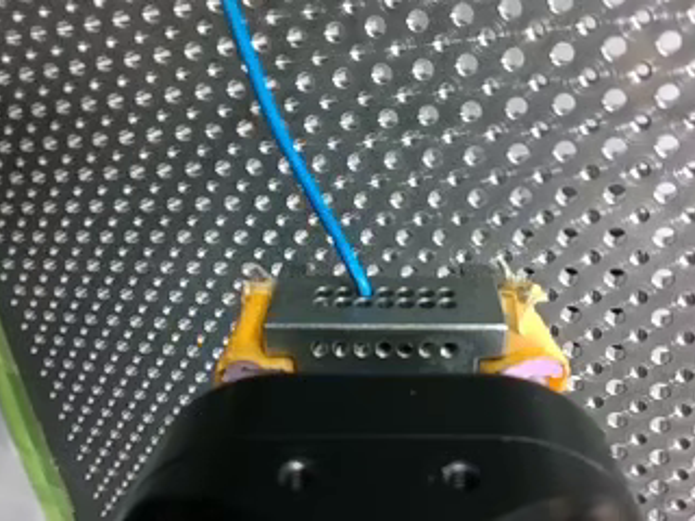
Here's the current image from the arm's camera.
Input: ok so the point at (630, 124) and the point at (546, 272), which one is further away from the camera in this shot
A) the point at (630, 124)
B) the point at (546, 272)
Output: B)
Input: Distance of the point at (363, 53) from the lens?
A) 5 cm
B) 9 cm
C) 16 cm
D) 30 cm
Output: D)
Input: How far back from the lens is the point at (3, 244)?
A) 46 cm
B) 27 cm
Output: A)
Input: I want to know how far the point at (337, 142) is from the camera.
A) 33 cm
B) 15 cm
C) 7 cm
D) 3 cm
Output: A)
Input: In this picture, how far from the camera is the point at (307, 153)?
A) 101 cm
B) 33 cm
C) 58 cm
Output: B)
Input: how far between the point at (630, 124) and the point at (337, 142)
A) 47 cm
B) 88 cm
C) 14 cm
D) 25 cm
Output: C)
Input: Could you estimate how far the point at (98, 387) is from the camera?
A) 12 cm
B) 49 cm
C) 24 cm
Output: B)
